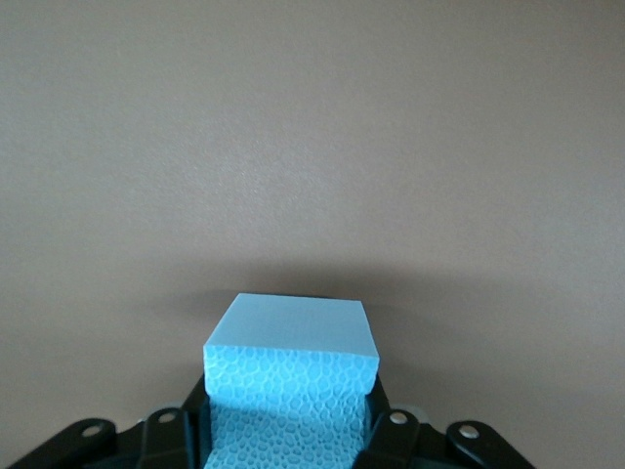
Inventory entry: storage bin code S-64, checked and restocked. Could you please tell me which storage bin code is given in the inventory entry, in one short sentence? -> The storage bin code is S-64.
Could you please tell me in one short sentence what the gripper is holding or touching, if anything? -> The gripper is holding a light blue block that looks like foam.
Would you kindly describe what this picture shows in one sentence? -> A light blue, foam-like block with a bumpy, cell-patterned face sits between the black fingers of a gripper, in front of a plain greyish-beige surface.
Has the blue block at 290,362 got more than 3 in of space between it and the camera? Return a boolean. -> true
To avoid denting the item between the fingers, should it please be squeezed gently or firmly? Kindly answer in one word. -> Gently
